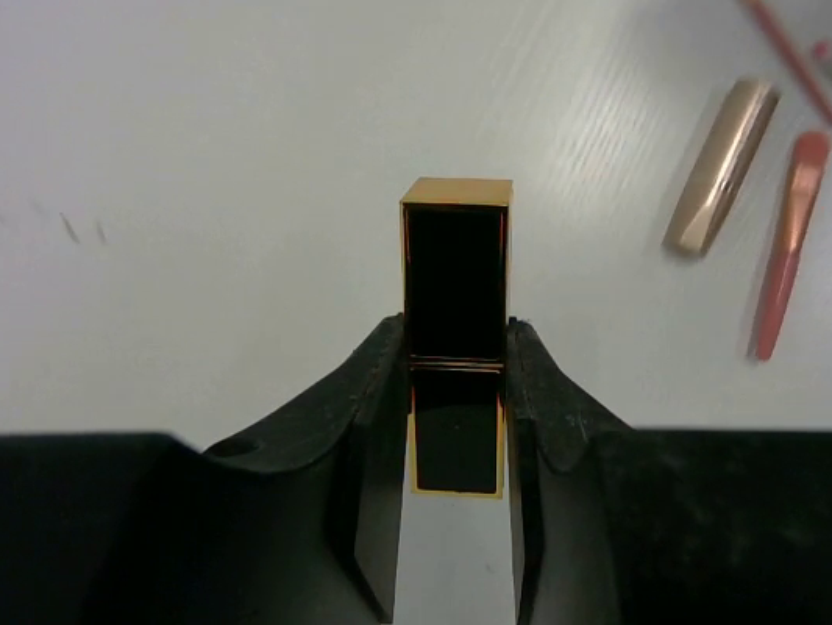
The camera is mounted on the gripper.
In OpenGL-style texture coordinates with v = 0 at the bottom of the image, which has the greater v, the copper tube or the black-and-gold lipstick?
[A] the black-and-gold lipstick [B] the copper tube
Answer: B
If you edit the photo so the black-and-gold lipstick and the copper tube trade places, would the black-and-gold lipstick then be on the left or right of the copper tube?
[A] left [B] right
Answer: B
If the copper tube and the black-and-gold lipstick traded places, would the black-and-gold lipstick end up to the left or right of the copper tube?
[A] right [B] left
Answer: A
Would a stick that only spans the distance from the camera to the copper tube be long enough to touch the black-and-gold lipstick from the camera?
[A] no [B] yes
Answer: B
